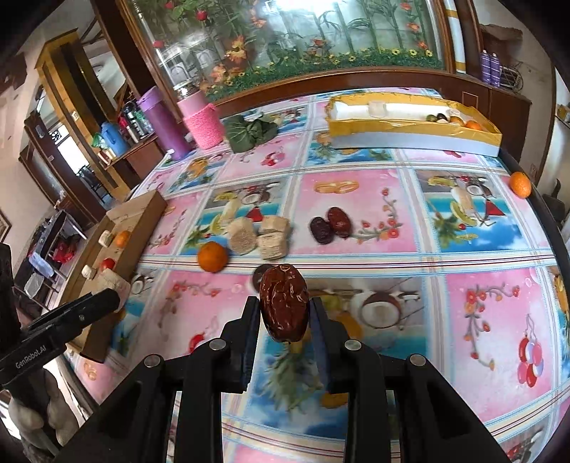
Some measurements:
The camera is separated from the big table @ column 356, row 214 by 0.213 metres.
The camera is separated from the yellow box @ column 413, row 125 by 0.221 metres.
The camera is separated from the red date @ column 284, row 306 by 0.110 metres.
